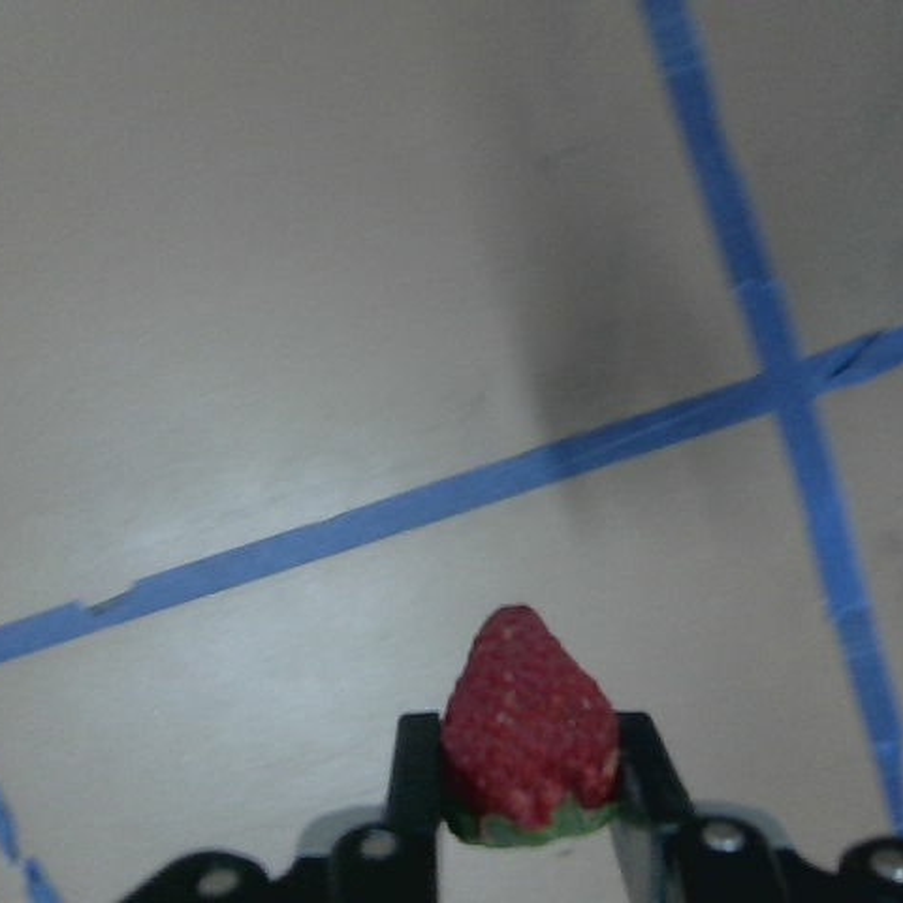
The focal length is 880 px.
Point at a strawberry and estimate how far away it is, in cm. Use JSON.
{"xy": [527, 742], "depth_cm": 13.0}
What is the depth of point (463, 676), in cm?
14.7
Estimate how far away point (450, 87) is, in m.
0.196
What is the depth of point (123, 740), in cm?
24.3
